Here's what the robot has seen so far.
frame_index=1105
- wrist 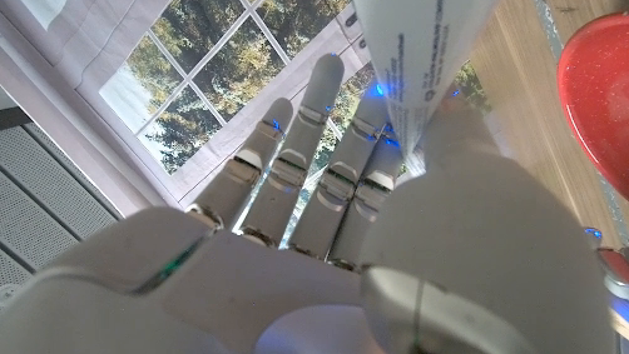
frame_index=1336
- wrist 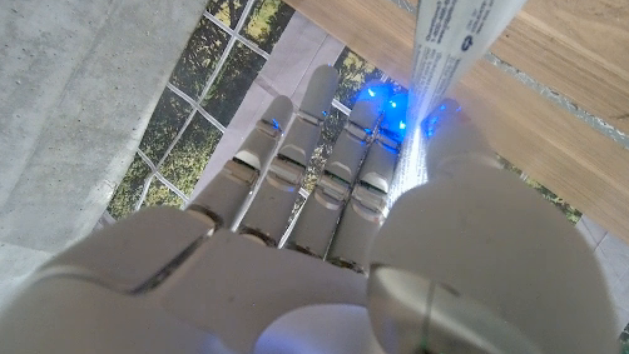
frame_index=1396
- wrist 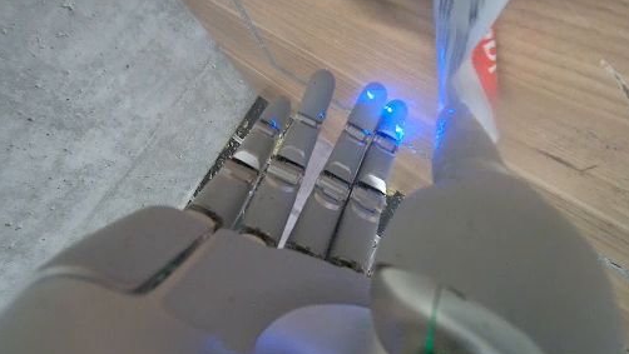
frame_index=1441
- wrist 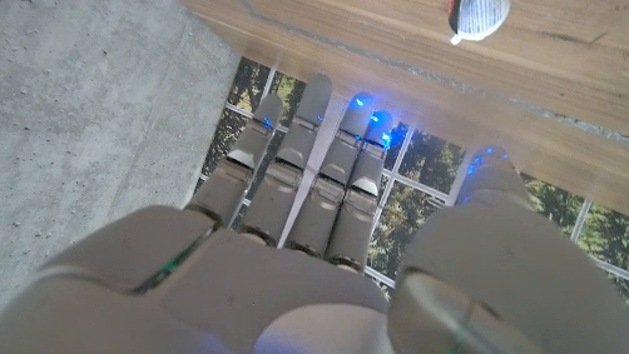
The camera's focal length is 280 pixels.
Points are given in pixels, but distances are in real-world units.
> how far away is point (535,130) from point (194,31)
26.1 inches
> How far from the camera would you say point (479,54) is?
10.7 inches
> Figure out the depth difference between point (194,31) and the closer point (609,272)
6.5 inches
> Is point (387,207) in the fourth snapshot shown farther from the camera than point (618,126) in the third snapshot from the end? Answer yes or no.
yes
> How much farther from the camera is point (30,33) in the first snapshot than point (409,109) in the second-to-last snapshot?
13.6 inches
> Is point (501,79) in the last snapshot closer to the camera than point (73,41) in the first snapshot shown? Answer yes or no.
yes
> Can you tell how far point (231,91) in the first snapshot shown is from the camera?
24.6 inches
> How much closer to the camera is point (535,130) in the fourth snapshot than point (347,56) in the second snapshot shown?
11.1 inches
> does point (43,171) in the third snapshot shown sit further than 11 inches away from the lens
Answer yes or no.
yes
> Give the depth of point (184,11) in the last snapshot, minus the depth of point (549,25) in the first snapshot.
12.0 inches
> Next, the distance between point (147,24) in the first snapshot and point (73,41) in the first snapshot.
7.3 inches
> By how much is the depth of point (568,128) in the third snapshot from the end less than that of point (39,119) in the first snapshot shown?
13.8 inches
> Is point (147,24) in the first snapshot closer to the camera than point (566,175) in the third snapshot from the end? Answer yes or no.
no
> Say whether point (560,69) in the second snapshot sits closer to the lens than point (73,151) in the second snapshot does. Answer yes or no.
yes
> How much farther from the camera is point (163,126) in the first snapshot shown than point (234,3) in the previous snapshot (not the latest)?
11.5 inches
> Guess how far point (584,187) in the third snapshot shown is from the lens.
8.2 inches
